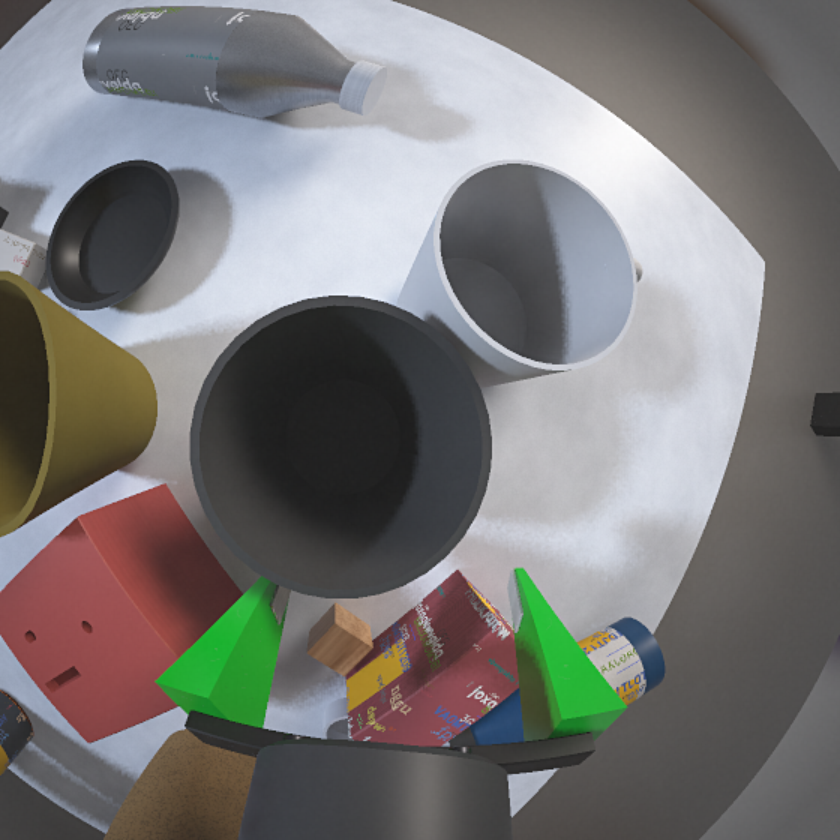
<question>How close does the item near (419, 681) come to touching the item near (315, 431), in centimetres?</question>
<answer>5.0 cm</answer>
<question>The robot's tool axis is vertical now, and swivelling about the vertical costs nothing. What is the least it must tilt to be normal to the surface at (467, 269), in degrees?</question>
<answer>0 deg</answer>
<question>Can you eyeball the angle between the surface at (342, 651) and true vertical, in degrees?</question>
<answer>90 deg</answer>
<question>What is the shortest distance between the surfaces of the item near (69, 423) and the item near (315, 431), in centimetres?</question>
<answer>4.2 cm</answer>
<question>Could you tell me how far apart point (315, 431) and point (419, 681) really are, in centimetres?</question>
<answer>12.0 cm</answer>
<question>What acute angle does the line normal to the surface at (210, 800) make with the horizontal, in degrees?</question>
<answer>4 deg</answer>
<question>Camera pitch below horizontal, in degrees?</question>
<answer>79 deg</answer>
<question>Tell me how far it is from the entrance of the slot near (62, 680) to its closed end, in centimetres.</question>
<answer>0.7 cm</answer>
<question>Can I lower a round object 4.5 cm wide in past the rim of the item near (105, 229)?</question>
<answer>Yes</answer>
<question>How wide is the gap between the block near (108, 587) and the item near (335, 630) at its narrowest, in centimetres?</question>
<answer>3.4 cm</answer>
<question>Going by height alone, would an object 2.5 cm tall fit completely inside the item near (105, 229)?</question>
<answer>No</answer>
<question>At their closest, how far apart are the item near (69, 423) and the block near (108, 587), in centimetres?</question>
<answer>0.9 cm</answer>
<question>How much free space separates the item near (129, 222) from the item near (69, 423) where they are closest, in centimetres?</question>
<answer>1.4 cm</answer>
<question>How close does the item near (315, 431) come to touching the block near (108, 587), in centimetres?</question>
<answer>4.8 cm</answer>
